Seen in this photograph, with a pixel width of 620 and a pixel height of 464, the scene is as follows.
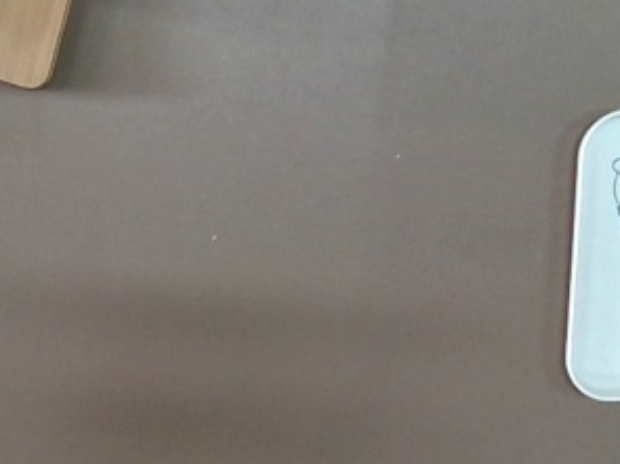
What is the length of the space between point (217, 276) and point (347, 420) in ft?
0.49

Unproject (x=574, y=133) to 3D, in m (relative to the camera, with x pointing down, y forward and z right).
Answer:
(-0.071, 0.609, 0.191)

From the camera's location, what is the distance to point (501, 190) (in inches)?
24.01

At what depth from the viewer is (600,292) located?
624mm

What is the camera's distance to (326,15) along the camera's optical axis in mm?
584

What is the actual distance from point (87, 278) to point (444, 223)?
0.876ft

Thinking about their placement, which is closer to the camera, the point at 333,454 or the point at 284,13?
the point at 284,13

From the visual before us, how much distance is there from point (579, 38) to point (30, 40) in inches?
15.28

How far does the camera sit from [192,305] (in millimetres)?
602

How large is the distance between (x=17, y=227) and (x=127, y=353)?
0.12m

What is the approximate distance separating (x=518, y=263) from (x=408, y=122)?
0.13 m

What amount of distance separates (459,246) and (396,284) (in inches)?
2.13

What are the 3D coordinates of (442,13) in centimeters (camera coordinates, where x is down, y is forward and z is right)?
(-15.4, 59.1, 9.3)

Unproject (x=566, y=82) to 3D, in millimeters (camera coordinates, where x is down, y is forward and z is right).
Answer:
(-107, 603, 183)

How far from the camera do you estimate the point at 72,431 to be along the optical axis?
0.61 meters

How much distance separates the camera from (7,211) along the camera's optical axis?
1.911 ft

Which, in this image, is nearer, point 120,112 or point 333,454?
point 120,112

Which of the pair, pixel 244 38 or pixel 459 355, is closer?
pixel 244 38

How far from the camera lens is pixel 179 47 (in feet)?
1.90

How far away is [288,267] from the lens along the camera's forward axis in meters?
0.60

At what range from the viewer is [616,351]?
24.81 inches
